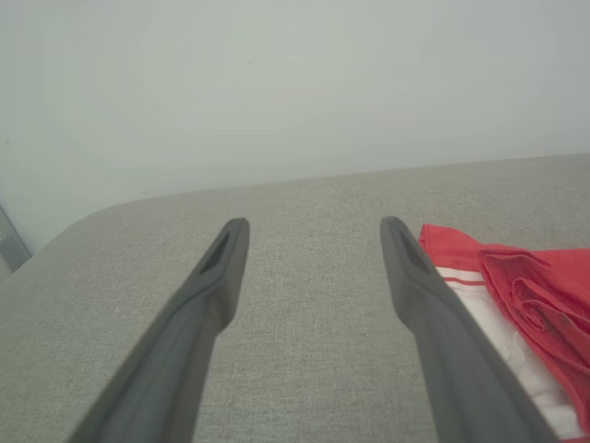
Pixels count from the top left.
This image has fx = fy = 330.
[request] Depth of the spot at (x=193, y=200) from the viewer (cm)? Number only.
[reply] 49.7
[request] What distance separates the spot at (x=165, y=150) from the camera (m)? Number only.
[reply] 0.681
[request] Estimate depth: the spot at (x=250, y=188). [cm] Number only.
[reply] 50.4
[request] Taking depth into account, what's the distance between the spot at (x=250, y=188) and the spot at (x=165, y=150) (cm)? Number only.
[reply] 27.4
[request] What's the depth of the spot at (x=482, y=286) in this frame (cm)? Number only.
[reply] 23.3
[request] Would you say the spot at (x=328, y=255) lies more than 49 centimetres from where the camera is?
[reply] no
